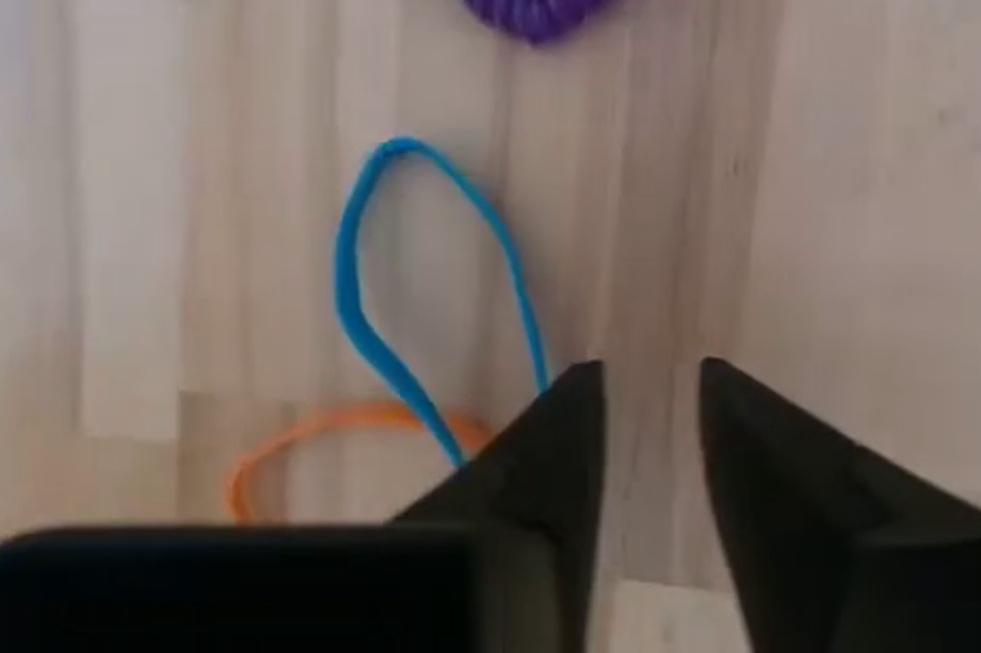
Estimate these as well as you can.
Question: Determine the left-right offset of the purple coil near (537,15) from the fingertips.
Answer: 2.1 centimeters left or so.

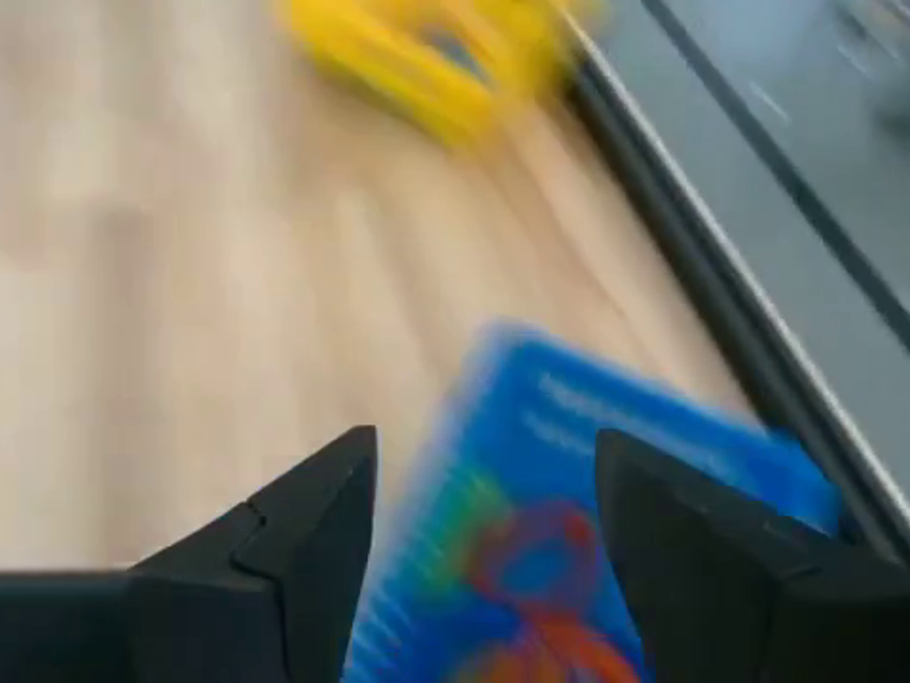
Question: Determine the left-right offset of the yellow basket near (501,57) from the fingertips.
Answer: 2.1 centimeters right or so.

